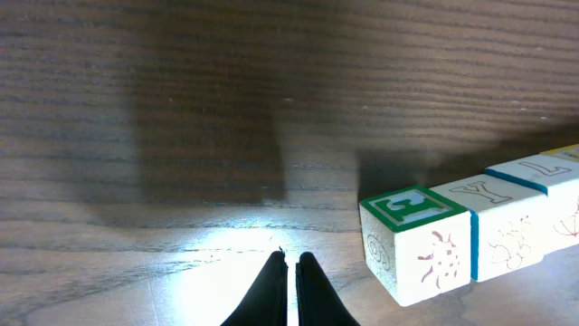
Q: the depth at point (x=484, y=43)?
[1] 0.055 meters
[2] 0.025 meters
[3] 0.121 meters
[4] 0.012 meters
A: 3
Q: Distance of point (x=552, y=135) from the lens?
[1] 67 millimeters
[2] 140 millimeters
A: 2
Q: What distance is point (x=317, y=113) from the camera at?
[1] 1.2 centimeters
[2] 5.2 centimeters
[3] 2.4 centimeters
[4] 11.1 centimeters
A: 4
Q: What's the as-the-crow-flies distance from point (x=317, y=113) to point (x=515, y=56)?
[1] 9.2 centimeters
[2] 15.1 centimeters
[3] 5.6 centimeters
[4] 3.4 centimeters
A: 1
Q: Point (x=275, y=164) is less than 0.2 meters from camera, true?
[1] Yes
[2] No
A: 1
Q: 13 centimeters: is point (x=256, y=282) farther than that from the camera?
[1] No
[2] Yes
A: 1
